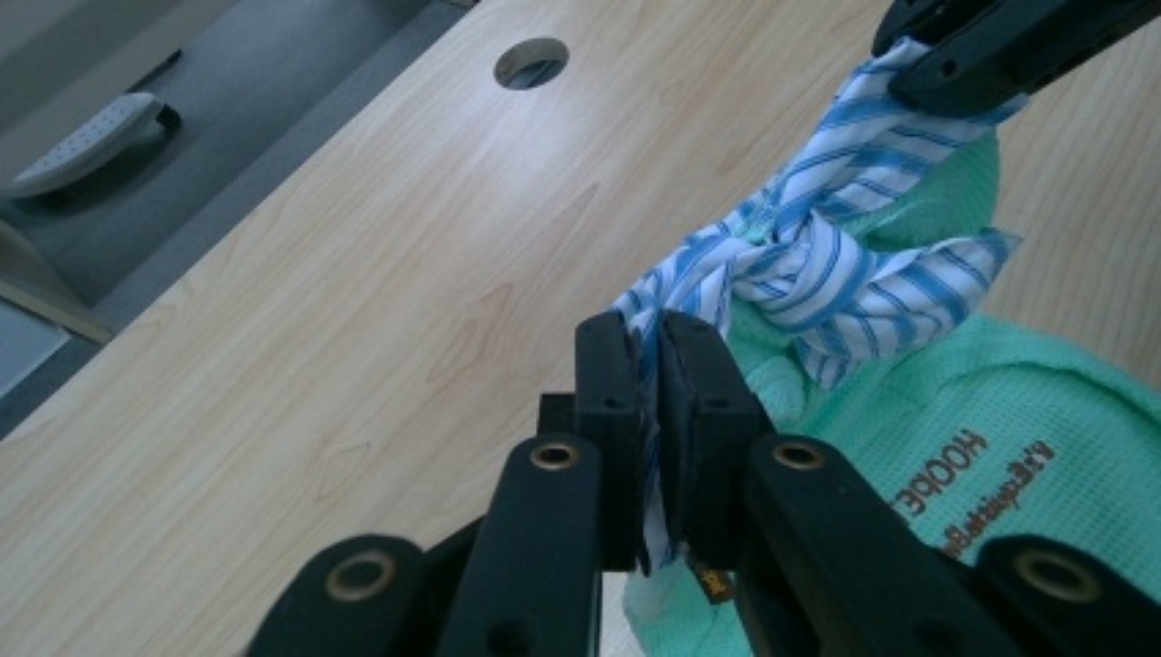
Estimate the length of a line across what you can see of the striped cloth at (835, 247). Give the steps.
True size ~ 4.4 cm
Edge pixels: (771, 181), (927, 343)
Size in pixels = sqrt((927 - 771)**2 + (343 - 181)**2) = 225 px
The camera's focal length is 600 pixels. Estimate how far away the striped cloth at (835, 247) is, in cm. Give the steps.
Depth = focal length * true size / size in pixels = 600 * 4.4 / 225 = 11.7 cm
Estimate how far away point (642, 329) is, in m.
0.099
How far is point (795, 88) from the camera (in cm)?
31.2
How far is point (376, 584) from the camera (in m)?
0.055
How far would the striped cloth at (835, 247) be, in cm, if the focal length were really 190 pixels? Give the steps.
Depth = focal length * true size / size in pixels = 190 * 4.4 / 225 = 3.7 cm
